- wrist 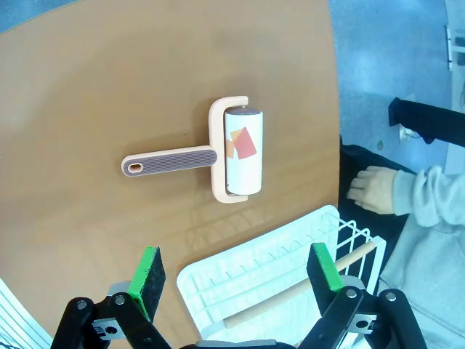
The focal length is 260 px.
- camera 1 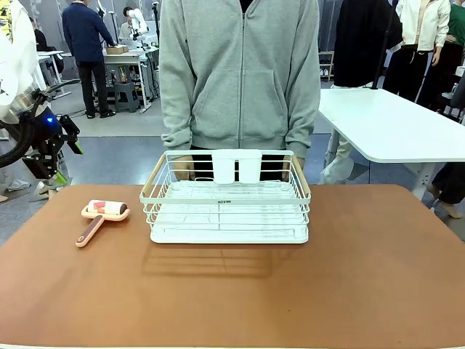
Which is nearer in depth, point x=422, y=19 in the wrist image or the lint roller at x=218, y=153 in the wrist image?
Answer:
The lint roller at x=218, y=153 in the wrist image
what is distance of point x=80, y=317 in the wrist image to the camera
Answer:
82 mm
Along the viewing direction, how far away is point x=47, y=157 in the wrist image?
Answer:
251 mm
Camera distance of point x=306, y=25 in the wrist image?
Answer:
323 mm
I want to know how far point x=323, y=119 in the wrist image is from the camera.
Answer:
390 mm
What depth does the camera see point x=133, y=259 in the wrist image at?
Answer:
340 mm
